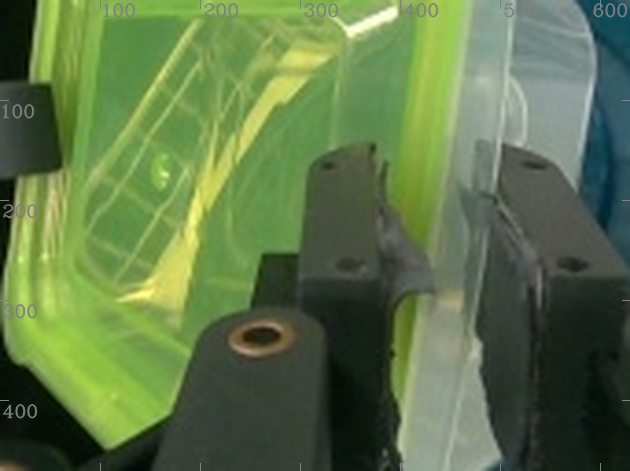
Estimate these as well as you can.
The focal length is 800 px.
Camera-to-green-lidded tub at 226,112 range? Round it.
Around 18 centimetres

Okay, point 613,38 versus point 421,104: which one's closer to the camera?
Point 421,104

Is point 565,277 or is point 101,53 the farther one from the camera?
Point 101,53

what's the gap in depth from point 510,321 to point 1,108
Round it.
Around 12 centimetres

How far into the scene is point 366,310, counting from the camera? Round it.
Around 7 centimetres

